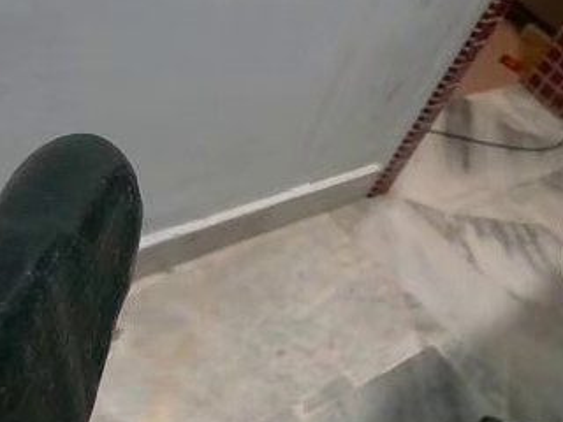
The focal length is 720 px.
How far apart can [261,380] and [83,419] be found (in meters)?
1.012

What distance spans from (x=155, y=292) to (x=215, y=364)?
0.145 m

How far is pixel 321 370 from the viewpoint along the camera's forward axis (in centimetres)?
112.0

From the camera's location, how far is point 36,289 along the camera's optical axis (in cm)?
6.8

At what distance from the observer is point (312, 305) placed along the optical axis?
120.2cm

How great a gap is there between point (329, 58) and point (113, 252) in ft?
3.141

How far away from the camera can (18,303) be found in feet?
0.216

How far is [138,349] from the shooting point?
1030 mm

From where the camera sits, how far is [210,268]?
3.854 feet

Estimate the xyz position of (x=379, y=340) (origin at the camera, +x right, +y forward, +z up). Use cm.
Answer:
(16.2, 120.5, -21.7)

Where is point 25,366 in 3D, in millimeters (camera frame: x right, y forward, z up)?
(-23, 65, -14)

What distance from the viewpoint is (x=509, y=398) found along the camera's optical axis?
3.997ft

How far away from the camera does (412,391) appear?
1155mm

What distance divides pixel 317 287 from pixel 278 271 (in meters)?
0.073

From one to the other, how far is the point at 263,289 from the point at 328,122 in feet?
0.969

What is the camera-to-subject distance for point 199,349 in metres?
1.067

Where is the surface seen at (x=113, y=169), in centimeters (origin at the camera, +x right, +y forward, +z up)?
(-2.2, 9.3, 0.5)
